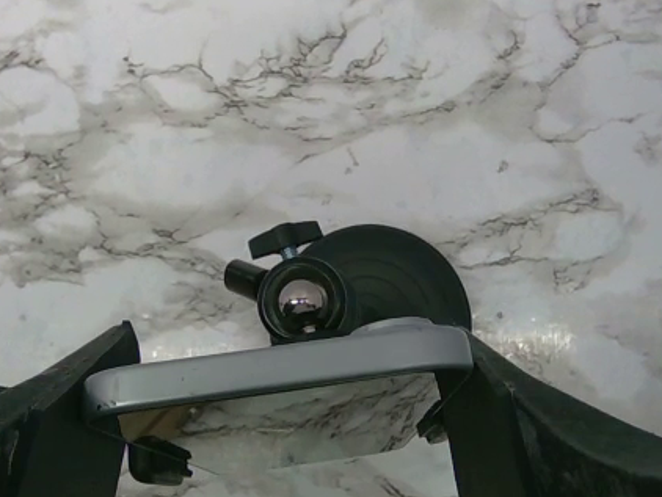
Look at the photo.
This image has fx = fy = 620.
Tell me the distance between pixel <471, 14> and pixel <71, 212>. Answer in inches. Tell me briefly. That's roughly 11.0 inches.
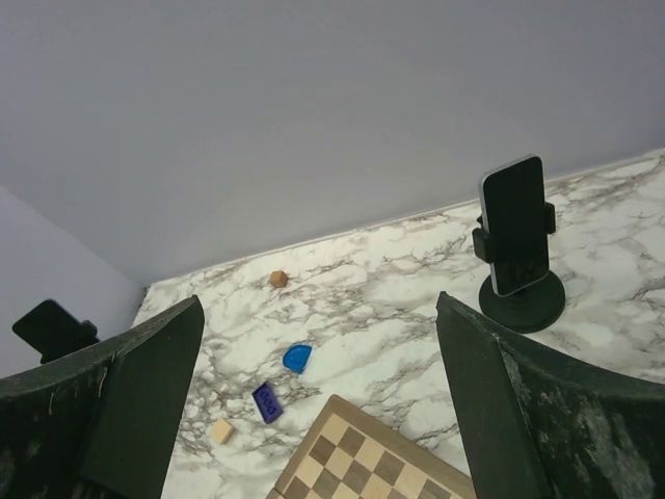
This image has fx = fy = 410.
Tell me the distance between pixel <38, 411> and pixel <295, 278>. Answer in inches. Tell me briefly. That's roughly 29.7 inches.
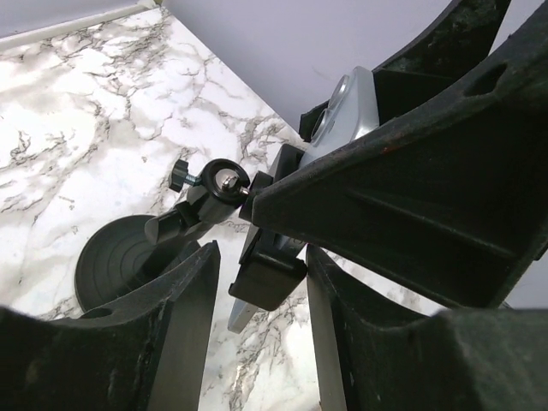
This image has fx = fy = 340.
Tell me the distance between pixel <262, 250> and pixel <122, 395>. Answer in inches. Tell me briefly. That's roughly 3.1 inches.
